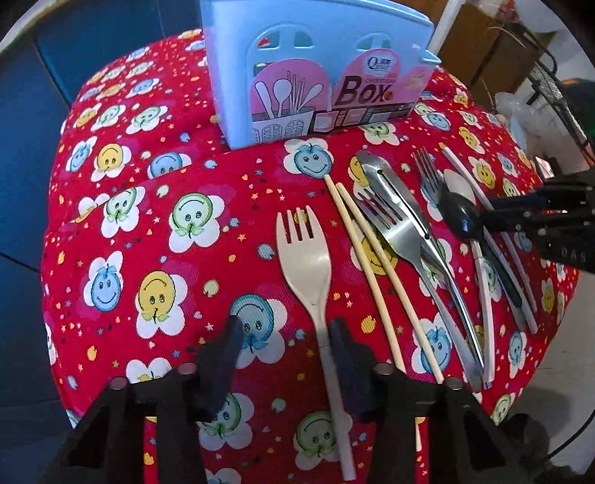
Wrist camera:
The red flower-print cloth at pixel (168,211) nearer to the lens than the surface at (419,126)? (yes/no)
yes

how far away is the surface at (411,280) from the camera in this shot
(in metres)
About 0.137 m from the camera.

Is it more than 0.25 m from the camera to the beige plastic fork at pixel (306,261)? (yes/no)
no

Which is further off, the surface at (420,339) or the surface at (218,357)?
The surface at (420,339).

